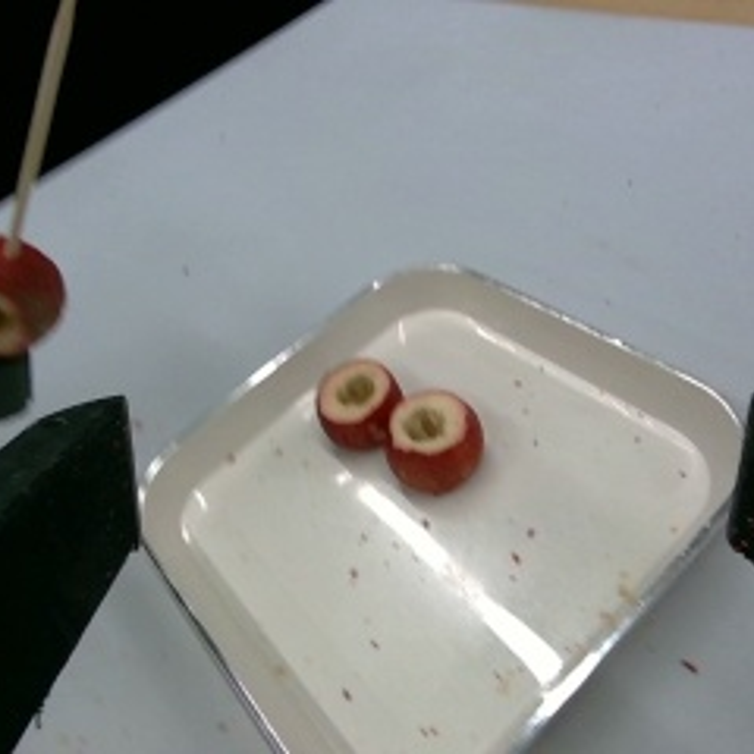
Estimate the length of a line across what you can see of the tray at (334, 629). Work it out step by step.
Actual size: about 15.0 cm
Opposite edges: (243, 693), (623, 349)
Size in the image = sqrt((623 - 243)^2 + (693 - 349)^2) = 513 px
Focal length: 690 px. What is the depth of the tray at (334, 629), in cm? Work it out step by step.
Depth = focal length * actual size / size in the image = 690 * 15.0 / 513 = 20.2 cm
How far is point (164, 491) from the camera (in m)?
0.237
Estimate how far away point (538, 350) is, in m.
0.240
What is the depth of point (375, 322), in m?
0.270
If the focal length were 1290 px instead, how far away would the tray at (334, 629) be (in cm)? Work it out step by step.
Depth = focal length * actual size / size in the image = 1290 * 15.0 / 513 = 37.7 cm
